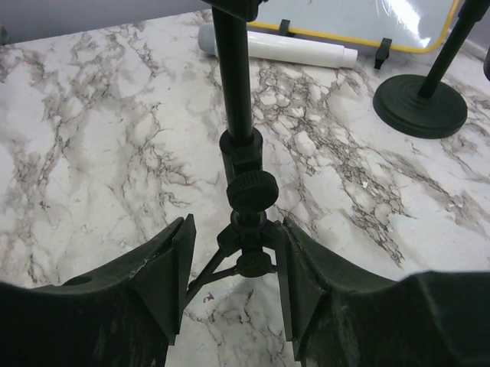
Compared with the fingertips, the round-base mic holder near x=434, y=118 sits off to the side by 23.1 cm right.
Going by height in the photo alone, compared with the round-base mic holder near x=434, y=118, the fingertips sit lower.
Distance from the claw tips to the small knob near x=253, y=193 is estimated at 3.1 cm.
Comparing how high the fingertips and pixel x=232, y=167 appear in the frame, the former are lower.
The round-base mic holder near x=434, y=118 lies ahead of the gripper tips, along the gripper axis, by 20.9 cm.
